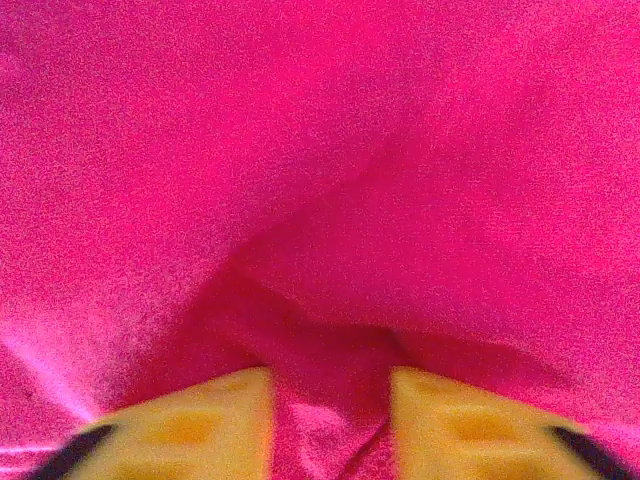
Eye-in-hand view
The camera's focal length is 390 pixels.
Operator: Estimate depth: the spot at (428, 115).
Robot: about 0.080 m
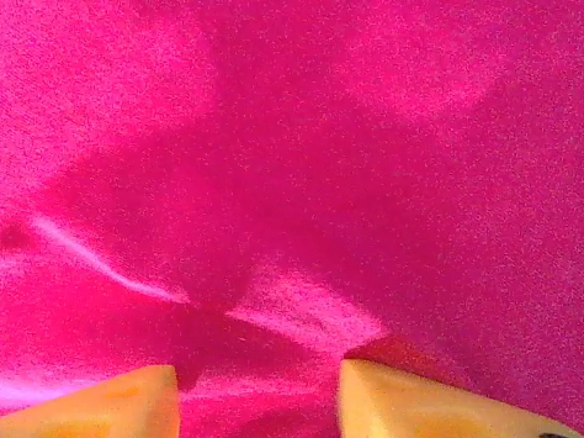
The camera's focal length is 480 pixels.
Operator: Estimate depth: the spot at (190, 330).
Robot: about 0.089 m
